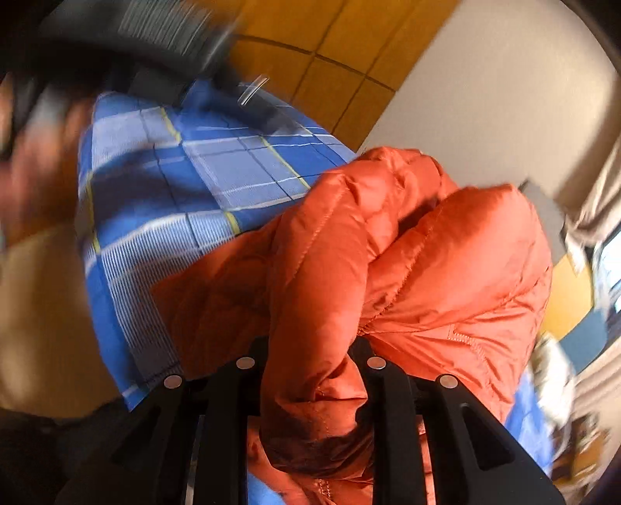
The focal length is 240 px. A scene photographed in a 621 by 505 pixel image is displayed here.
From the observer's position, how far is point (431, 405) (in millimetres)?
63

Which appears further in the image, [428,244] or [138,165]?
[138,165]

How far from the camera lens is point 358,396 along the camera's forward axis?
0.07 m

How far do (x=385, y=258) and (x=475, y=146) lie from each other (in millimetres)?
1438

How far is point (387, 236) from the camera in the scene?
12.0 centimetres

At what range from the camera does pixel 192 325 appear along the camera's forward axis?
177 millimetres

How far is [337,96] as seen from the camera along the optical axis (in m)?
1.01

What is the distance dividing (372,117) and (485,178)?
800mm

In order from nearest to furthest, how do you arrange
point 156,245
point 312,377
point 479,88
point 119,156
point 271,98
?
1. point 312,377
2. point 156,245
3. point 119,156
4. point 271,98
5. point 479,88

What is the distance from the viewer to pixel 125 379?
0.13m

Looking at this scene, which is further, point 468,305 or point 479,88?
point 479,88

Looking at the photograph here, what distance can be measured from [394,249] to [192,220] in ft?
0.70

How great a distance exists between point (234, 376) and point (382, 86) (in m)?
1.52

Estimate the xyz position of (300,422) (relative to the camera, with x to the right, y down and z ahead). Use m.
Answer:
(-0.003, 0.050, 0.062)

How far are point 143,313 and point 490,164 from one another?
154.3cm

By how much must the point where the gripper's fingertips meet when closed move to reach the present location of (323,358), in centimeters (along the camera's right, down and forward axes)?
(0.3, -0.6, -5.8)

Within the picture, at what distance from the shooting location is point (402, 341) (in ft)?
0.37

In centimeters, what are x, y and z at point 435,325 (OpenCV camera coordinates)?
(6.6, 3.4, 11.1)

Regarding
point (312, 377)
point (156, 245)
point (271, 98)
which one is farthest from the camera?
point (271, 98)

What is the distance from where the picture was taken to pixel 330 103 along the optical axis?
3.363 feet

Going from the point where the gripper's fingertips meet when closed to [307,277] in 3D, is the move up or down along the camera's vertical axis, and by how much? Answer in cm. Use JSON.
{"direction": "up", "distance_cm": 3.0}

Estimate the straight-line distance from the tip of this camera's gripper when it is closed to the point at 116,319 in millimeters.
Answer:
166

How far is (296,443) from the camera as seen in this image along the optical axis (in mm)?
64

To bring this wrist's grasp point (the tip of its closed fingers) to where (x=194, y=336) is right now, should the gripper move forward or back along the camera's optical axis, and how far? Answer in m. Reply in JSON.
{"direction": "forward", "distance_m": 0.043}

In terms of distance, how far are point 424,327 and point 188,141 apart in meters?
0.40

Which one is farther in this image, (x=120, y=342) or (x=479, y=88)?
(x=479, y=88)

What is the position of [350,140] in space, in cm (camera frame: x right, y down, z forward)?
(26.3, -78.5, 142.0)
